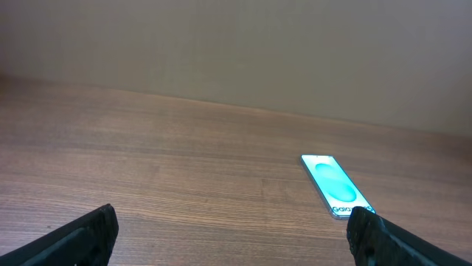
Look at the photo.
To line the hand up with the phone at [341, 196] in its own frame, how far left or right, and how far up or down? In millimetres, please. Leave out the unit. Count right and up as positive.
(164, -178)
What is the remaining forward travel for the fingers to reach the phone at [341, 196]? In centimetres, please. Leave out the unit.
22.0
